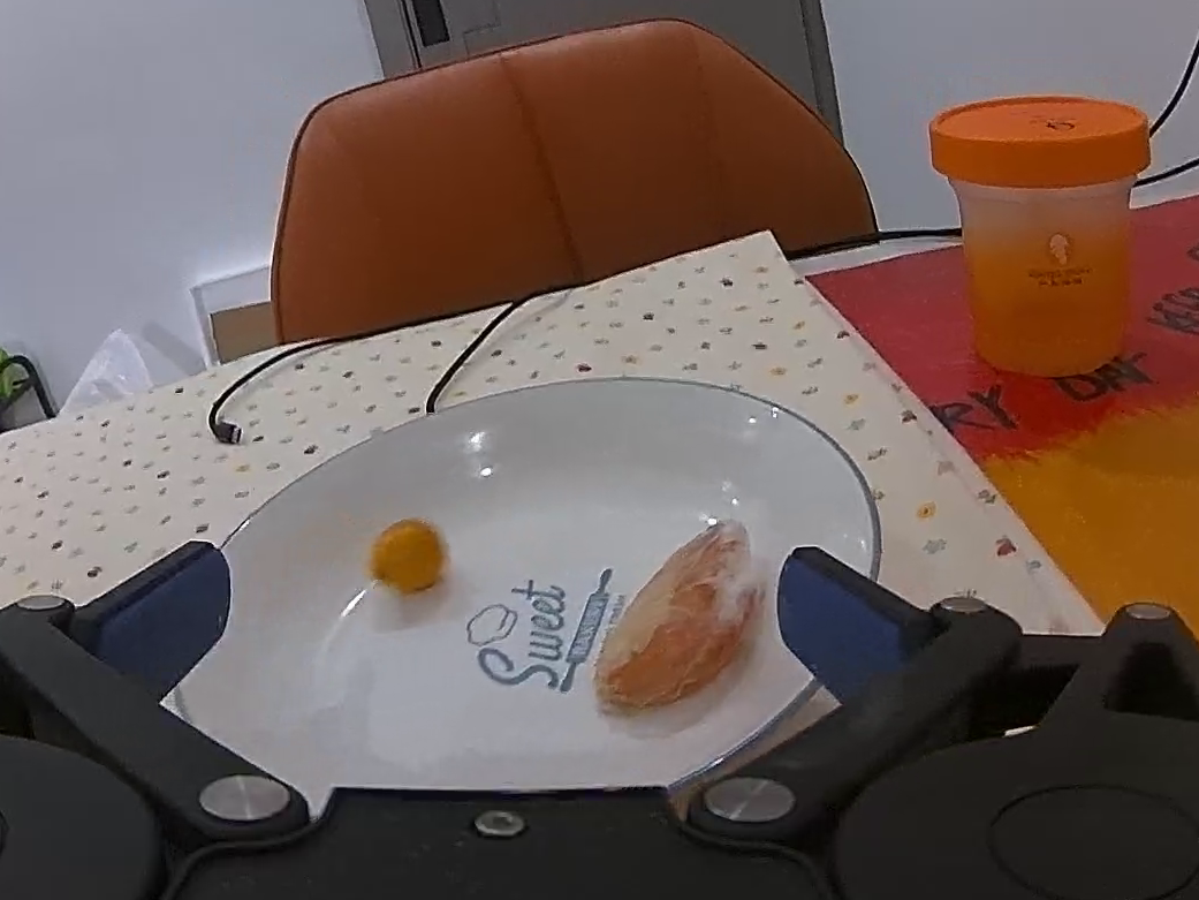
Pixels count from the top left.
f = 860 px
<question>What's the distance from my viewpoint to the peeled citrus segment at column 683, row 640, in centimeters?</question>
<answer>20.7 cm</answer>
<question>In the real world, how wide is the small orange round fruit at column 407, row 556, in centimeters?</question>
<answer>2.6 cm</answer>
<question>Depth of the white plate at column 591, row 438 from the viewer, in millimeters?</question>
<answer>309 mm</answer>
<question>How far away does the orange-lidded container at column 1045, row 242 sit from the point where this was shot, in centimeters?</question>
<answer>28.8 cm</answer>
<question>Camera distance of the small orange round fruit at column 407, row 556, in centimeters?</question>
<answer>27.6 cm</answer>
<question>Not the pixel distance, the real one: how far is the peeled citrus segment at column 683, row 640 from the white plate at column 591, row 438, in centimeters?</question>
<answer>11.1 cm</answer>
